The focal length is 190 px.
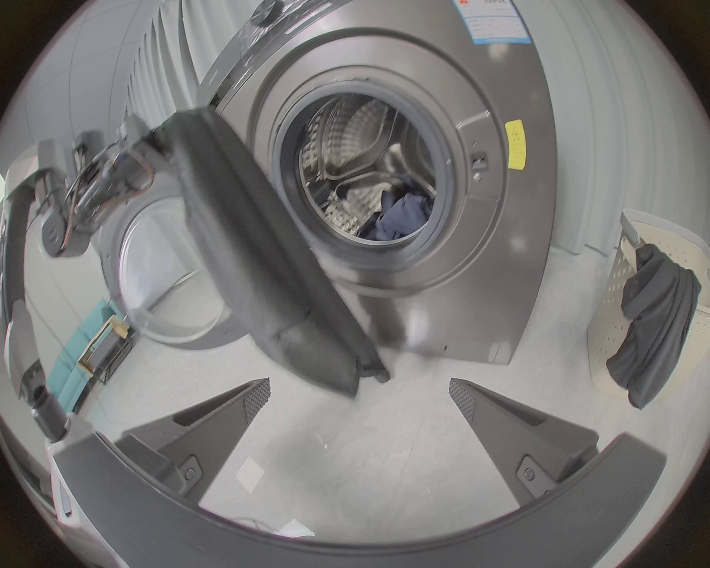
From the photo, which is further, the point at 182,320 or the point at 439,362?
the point at 439,362

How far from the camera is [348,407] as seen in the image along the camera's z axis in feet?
1.499

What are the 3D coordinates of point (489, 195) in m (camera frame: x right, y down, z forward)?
(0.169, -0.111, 0.200)

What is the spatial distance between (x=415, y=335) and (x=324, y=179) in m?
0.572

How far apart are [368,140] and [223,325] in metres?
0.609

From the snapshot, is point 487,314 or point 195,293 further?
point 195,293

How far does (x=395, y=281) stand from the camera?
372 millimetres

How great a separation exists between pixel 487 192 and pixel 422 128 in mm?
113

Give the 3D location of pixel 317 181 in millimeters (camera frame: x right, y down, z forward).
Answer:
(-131, -343, 599)

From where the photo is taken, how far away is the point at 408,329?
0.451 m

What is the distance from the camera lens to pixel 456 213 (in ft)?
0.779

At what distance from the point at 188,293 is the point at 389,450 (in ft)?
1.882

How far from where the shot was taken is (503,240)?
0.733 ft

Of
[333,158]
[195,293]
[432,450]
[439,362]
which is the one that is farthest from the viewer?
[333,158]

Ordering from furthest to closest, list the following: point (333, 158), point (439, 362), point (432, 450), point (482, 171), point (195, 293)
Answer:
point (333, 158), point (439, 362), point (195, 293), point (432, 450), point (482, 171)

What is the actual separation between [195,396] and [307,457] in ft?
2.096

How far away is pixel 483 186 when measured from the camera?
19.8 cm

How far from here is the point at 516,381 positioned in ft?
1.147

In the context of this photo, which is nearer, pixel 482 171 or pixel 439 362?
pixel 482 171

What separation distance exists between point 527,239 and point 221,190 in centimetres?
37.2

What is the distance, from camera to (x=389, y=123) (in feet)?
1.329

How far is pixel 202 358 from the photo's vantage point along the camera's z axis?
2.644ft

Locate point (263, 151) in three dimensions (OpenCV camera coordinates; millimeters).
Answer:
(-182, -258, 309)
